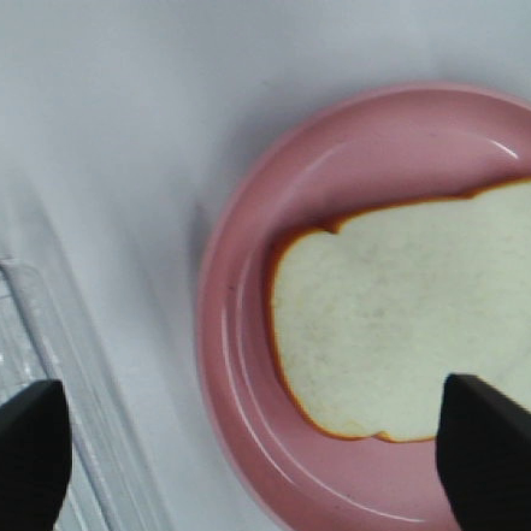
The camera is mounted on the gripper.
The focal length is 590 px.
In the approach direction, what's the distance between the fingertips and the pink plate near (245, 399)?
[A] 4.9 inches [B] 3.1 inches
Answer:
[A] 4.9 inches
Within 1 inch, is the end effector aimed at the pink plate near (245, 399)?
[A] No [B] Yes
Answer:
[A] No
